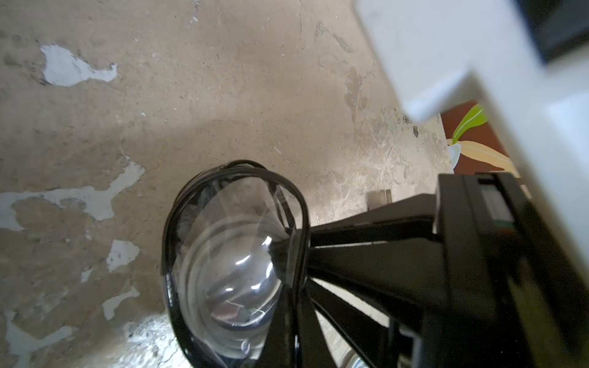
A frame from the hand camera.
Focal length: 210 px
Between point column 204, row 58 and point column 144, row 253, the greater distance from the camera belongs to point column 204, row 58.
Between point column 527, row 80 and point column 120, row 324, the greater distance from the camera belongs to point column 120, row 324.
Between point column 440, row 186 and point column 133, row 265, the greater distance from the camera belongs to point column 133, row 265.
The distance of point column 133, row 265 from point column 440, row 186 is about 6.4 inches.
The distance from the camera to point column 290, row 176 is 7.3 inches.
